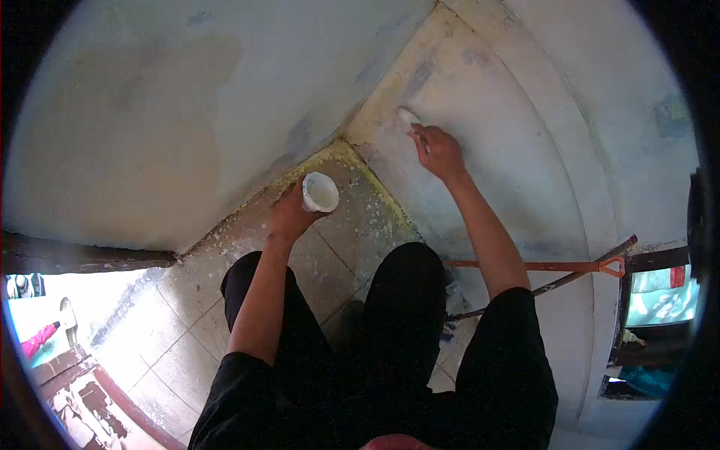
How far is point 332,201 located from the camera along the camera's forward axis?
506 mm

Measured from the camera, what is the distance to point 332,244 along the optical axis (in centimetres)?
83.0

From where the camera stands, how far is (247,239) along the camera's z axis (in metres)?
0.725

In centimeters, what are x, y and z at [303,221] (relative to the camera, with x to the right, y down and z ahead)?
(-11.0, -1.2, 49.6)

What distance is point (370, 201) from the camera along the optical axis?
2.960 feet

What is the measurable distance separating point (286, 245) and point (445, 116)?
467 millimetres

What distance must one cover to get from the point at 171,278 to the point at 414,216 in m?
0.950

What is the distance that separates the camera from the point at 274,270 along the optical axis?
0.413 m

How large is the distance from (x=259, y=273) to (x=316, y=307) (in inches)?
16.45

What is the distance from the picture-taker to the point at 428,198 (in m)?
0.762

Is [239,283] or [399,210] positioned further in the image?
[399,210]

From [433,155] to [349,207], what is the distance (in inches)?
18.79

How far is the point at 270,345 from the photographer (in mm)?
343

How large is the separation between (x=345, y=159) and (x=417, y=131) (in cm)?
47.4

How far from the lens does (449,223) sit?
2.522 feet

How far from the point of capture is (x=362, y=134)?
0.783 m

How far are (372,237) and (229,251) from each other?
1.735 feet

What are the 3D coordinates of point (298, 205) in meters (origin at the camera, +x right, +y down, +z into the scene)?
(-0.121, -0.046, 0.490)

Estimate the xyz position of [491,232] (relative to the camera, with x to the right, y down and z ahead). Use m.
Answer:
(0.255, 0.011, 0.376)
